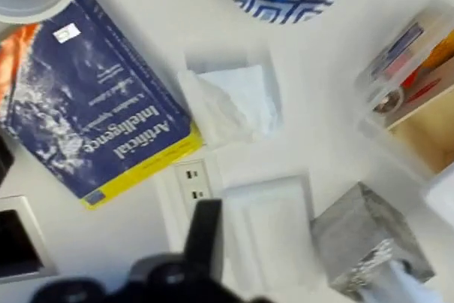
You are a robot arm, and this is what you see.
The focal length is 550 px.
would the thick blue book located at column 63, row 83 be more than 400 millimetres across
no

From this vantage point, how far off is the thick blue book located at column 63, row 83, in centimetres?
65.1

